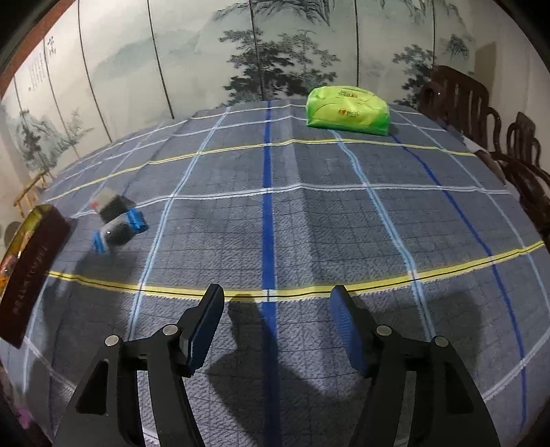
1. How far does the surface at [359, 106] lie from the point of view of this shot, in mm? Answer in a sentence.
The camera is separated from the surface at [359, 106] by 268 mm.
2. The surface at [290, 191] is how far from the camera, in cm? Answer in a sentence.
The surface at [290, 191] is at a depth of 20.1 cm.
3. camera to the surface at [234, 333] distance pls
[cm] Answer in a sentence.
The range from the camera to the surface at [234, 333] is 11.7 cm.
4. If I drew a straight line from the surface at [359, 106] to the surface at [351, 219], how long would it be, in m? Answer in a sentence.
Taking depth into account, the surface at [359, 106] and the surface at [351, 219] are 0.220 m apart.
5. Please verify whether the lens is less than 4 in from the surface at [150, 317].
no
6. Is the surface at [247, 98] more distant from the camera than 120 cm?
no
